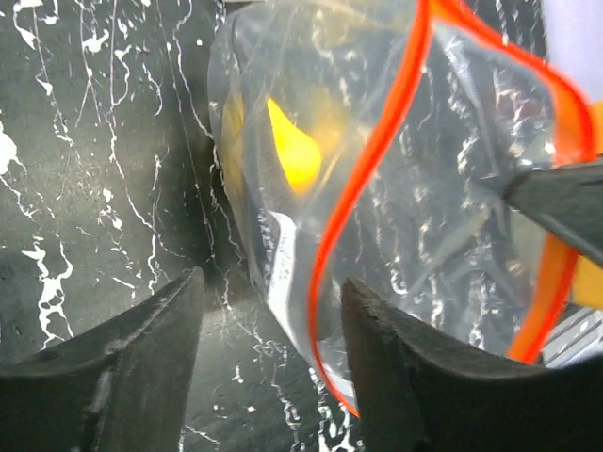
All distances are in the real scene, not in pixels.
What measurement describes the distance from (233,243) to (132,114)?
0.13 m

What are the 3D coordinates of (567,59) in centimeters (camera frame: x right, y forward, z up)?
(41.3, 65.7, 25.9)

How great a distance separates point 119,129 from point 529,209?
0.27 m

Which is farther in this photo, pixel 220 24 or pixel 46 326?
pixel 220 24

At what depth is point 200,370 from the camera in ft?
1.08

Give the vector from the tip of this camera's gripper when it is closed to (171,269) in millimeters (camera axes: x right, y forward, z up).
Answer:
(-92, 167, -15)

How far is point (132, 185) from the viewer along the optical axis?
30.0 cm

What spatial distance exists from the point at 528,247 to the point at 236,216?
22.9cm

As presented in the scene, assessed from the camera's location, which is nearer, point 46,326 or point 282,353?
point 46,326

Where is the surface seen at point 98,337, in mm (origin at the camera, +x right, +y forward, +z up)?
(-44, 84, -24)

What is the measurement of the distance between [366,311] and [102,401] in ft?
0.21

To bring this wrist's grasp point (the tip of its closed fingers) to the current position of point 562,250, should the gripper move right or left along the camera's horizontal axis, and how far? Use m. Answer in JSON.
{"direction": "right", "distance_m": 0.107}

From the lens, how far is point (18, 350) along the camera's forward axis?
258 mm

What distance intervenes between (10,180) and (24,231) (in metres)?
0.04

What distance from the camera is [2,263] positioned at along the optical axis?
0.25 meters

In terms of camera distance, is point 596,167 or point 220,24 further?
point 220,24

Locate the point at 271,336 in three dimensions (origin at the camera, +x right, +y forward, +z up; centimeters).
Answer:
(-2.7, 36.7, -10.0)

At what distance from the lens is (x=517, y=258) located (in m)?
0.17

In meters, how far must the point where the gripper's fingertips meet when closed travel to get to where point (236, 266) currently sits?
0.20

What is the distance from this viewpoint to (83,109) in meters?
0.28

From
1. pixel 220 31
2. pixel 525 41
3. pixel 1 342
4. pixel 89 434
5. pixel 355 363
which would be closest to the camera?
pixel 89 434

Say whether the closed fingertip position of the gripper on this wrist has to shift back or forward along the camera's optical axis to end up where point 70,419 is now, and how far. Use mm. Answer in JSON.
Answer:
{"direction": "back", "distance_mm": 94}

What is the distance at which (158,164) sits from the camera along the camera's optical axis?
1.022ft

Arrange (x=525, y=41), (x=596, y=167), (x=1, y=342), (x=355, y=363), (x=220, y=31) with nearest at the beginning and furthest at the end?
(x=355, y=363)
(x=596, y=167)
(x=1, y=342)
(x=220, y=31)
(x=525, y=41)

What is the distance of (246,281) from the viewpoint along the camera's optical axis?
0.35 metres

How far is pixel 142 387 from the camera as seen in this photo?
0.276 feet

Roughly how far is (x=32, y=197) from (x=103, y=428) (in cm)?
25.4
